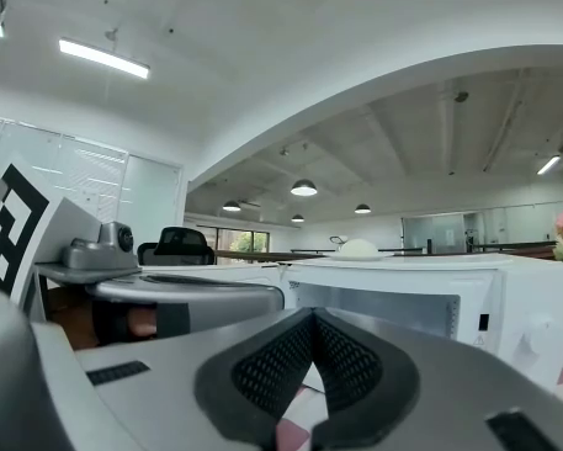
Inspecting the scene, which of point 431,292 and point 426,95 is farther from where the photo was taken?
point 426,95

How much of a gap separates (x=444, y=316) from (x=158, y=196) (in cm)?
353.3

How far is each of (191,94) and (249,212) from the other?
3.698 meters

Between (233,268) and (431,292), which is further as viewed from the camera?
(233,268)

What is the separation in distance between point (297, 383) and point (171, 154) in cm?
359.7

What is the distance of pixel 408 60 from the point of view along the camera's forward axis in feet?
2.507

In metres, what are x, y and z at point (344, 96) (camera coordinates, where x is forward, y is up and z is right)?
(1.153, 0.971, 0.438)

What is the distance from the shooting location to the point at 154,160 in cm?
270.4

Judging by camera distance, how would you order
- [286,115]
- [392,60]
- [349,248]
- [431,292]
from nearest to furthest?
[431,292] < [349,248] < [392,60] < [286,115]

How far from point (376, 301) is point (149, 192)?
337.6cm

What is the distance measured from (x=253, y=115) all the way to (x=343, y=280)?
2.174 meters

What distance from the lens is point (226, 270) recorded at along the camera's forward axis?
273mm

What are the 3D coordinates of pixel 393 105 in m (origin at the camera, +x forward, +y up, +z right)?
(2.319, 1.987, 1.757)

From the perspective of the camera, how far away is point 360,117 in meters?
2.760

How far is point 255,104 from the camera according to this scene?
1.926 metres

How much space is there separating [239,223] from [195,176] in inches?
105.02

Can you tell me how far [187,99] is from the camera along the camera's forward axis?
2314 mm

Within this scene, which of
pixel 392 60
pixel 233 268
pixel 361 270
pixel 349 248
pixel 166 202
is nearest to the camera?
pixel 361 270

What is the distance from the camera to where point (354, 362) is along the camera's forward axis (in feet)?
0.217

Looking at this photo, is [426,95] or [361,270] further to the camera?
[426,95]

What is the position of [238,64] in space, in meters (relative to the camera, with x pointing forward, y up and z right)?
(1.763, 1.858, -0.580)

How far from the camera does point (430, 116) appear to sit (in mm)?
2244

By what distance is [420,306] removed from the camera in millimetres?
366
